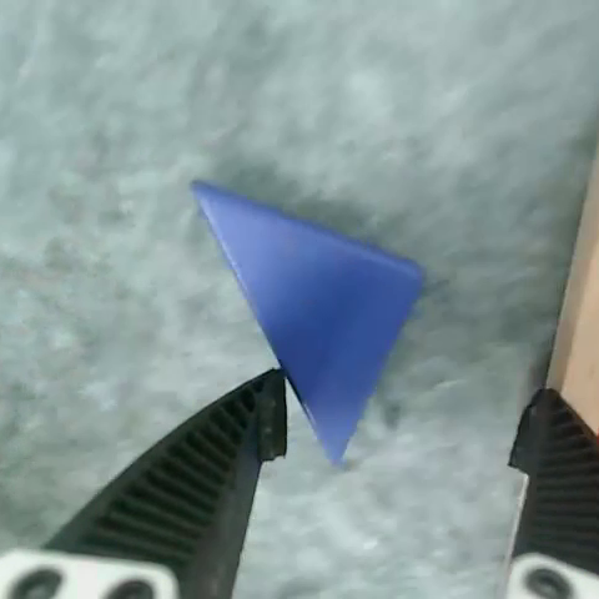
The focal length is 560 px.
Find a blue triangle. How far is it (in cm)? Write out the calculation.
Pixel: (332, 298)
Edges: (261, 325), (397, 257)
Apparent span = √((397 − 261)² + (325 − 257)²) = 152 px
True span ≈ 3.3 cm
Depth = focal length × true span ÷ apparent span = 560 × 3.3 ÷ 152 = 12.2 cm
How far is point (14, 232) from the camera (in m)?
0.137
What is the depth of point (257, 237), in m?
0.121
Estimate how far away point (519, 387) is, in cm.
13.6
